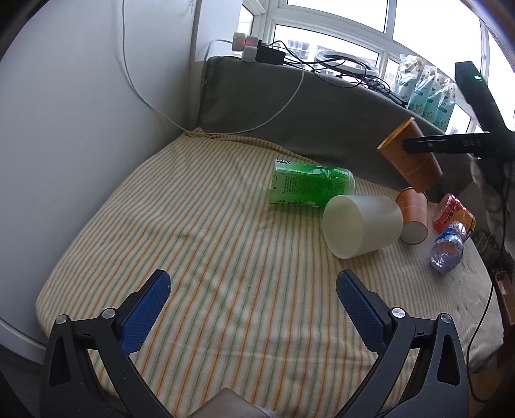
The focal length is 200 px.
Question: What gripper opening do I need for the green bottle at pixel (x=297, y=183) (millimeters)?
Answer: About 57 mm across.

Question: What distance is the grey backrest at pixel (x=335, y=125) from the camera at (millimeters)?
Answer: Close to 390 mm.

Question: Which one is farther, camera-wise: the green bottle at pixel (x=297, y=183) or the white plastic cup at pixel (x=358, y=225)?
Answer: The green bottle is the more distant one.

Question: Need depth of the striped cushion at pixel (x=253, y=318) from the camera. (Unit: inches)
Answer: Depth: 6 in.

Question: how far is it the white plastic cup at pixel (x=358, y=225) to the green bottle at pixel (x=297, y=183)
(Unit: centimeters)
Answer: Straight line: 10 cm.

